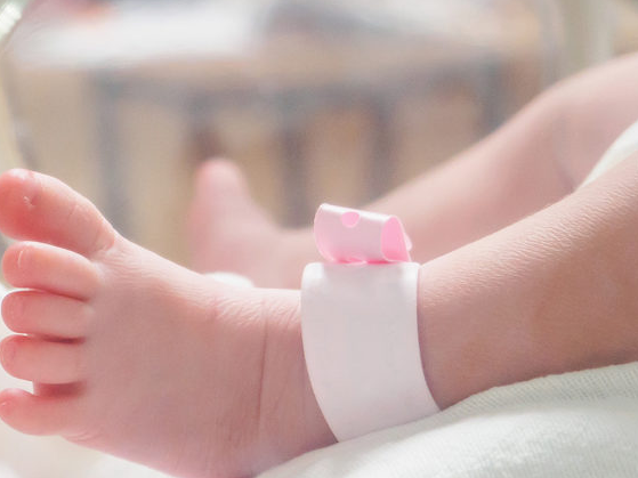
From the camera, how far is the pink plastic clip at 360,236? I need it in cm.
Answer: 25.5 cm
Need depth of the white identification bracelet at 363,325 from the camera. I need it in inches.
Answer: 9.8 in
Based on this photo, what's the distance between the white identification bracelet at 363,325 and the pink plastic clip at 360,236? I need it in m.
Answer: 0.016 m
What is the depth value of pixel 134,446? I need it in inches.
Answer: 10.1 in
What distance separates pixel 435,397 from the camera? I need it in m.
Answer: 0.246 m
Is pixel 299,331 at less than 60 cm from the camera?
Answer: Yes
